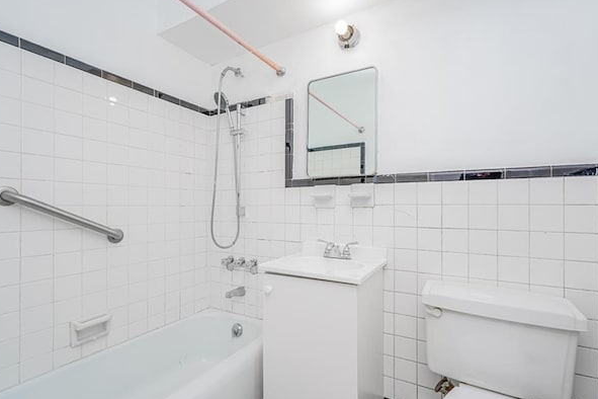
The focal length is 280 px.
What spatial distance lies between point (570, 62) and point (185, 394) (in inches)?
79.4

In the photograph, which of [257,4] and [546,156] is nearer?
[546,156]

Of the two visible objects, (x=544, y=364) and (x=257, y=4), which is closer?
(x=544, y=364)

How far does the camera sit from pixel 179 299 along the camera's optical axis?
186cm

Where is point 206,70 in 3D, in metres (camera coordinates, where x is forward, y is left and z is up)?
(2.12, 0.68, 0.95)

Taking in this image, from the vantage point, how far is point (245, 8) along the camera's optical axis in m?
1.55

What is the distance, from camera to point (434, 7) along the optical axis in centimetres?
136

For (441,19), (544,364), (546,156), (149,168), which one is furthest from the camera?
(149,168)

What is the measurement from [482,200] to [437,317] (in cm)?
55

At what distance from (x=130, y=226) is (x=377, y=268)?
138 centimetres

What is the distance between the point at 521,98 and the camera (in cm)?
117

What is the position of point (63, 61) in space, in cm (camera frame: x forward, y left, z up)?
(137, 111, 65)

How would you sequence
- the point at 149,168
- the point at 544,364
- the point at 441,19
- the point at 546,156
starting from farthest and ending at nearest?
the point at 149,168 > the point at 441,19 > the point at 546,156 > the point at 544,364

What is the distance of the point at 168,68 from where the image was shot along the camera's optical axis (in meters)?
1.85

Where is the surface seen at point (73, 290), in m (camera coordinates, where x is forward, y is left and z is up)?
(1.37, 1.08, -0.44)

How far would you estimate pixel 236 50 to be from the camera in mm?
1923

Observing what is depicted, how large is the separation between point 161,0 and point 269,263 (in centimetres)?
172

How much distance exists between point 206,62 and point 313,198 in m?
1.34

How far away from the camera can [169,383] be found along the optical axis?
161 centimetres

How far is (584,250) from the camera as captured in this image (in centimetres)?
106

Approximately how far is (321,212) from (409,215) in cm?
49

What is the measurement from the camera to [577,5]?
1.09 m
